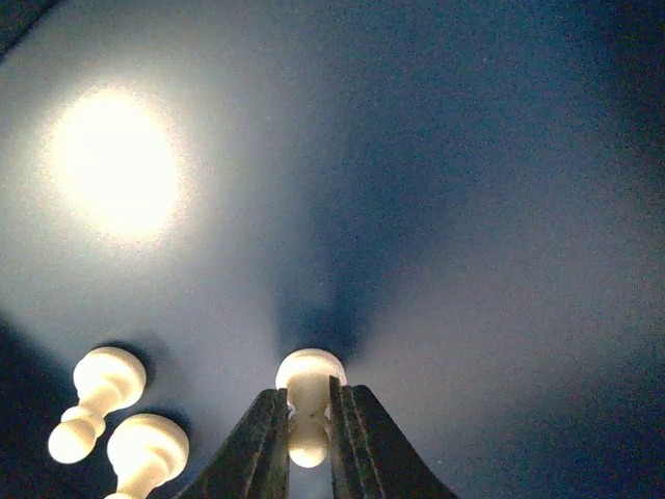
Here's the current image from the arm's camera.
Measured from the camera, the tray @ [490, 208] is 8.6 centimetres away.
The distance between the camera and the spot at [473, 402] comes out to 10.8 centimetres.
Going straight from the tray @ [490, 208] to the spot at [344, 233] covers 2.8 centimetres.
